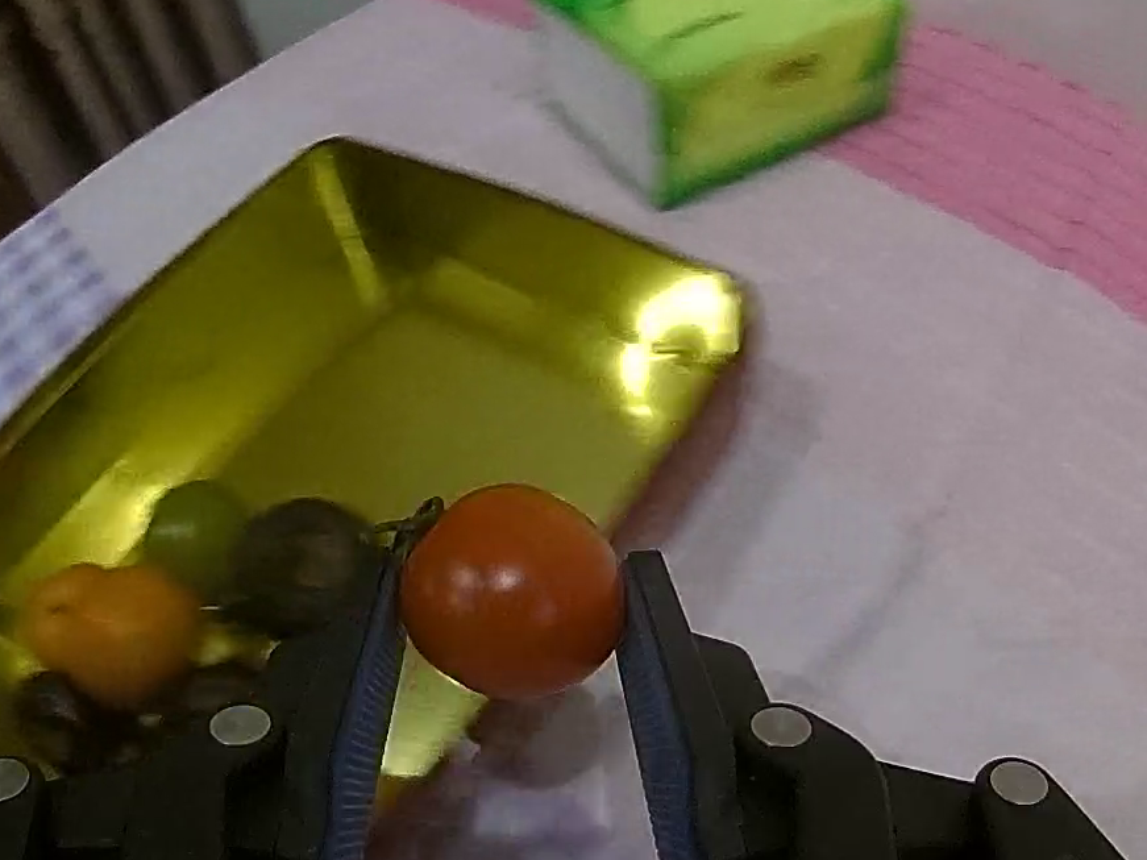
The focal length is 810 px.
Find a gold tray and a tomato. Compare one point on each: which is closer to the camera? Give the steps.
Gold tray: pixel (387, 333), depth ≈ 28.6 cm
Tomato: pixel (512, 601), depth ≈ 10.4 cm
Comparison: 10.4 < 28.6
Closer: tomato
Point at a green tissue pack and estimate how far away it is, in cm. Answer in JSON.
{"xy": [710, 61], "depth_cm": 26.9}
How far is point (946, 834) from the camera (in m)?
0.062
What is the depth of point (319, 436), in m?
0.264
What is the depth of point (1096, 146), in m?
0.296
